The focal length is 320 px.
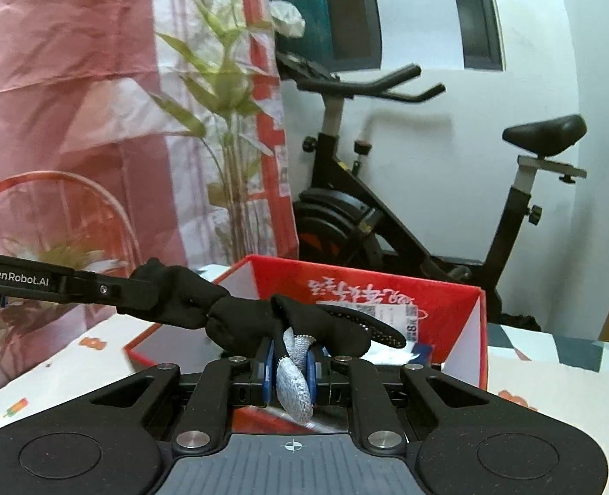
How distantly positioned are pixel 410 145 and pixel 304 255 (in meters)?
0.551

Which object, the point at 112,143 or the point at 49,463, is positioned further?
the point at 112,143

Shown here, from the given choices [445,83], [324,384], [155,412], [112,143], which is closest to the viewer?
[155,412]

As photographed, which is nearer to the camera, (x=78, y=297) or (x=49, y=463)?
(x=49, y=463)

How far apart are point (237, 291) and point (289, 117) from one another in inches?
38.63

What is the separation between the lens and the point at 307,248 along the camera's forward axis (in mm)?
1117

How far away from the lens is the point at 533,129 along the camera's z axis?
0.610 m

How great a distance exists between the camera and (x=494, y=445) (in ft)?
0.153

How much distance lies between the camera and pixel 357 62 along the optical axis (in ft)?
3.938

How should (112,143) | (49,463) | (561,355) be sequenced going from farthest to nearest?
(112,143) → (561,355) → (49,463)

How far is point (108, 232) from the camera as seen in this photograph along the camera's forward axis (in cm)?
51.6

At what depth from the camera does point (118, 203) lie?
20.71 inches

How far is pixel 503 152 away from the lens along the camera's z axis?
0.918 metres

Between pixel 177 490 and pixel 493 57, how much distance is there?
134.7 centimetres

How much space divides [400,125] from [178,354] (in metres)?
1.066

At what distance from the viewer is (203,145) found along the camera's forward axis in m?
0.674

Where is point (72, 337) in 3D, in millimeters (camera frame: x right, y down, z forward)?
(-421, 159, 465)

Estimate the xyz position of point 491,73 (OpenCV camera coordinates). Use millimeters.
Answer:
(633, -591, 848)

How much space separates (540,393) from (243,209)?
739 mm

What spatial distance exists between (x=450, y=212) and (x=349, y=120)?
20.09 inches

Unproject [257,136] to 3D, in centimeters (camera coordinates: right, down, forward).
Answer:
(-12.0, -28.9, 80.8)

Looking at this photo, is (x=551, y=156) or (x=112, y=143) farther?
(x=551, y=156)

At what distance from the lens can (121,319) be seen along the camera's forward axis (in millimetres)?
531
